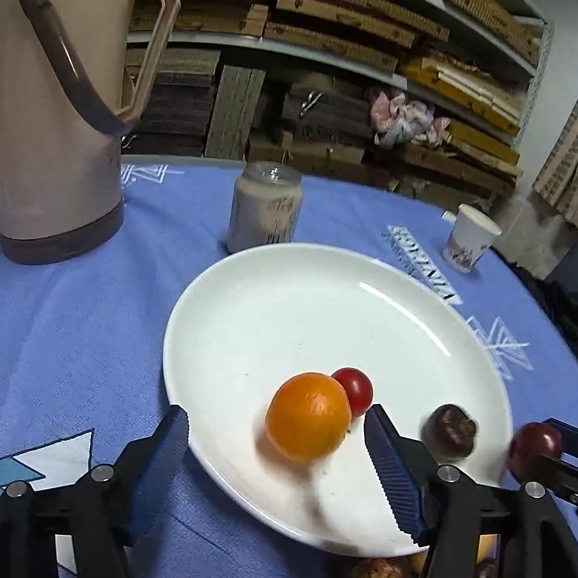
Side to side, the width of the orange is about 1.6 inches.
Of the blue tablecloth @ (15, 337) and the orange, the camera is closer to the orange.
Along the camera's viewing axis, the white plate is 10.5 inches out.
